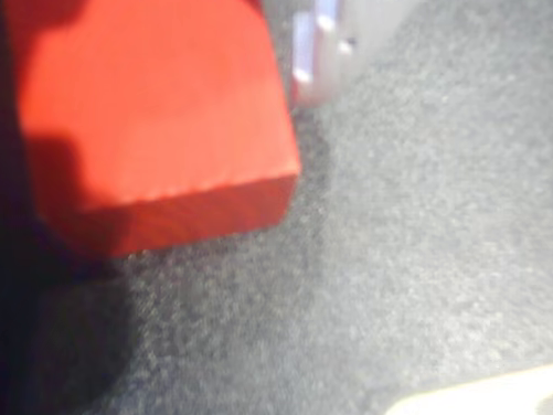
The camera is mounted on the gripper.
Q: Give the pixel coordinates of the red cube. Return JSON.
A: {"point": [150, 97]}
